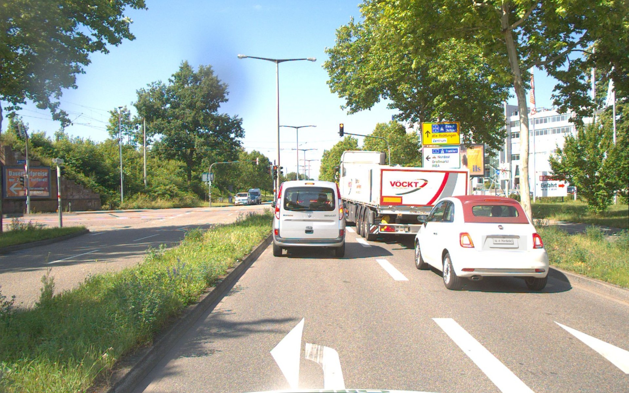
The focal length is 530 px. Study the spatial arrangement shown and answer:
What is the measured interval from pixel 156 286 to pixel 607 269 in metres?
7.28

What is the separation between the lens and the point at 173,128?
7926 cm

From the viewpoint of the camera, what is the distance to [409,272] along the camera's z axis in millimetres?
10240

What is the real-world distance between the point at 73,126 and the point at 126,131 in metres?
45.3

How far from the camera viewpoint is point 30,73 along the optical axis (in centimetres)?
2114

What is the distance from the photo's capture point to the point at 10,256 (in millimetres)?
15024

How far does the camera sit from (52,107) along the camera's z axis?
75.1 feet

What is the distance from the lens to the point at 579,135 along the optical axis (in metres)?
27.1

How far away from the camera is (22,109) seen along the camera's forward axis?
23.1m

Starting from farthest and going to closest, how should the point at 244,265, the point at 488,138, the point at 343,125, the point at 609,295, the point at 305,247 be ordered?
the point at 343,125, the point at 488,138, the point at 305,247, the point at 244,265, the point at 609,295

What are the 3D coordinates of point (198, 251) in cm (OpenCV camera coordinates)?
(-268, 122, 1167)

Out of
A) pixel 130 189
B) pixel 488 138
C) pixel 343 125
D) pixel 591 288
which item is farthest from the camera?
pixel 130 189

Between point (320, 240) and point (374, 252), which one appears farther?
point (374, 252)

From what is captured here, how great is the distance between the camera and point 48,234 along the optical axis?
19796 millimetres

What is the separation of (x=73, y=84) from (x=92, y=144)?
42.5 metres

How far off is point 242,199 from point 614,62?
63.4 m

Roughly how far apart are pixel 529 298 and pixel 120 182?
56227 millimetres

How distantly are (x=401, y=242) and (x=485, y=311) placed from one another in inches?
374

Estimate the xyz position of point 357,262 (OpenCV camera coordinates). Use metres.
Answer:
(0.83, 1.47, 11.70)

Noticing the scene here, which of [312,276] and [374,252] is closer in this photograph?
[312,276]

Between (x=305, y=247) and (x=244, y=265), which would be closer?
(x=244, y=265)

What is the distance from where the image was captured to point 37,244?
714 inches

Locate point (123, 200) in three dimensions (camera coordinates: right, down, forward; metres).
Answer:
(-20.68, 0.75, 55.64)
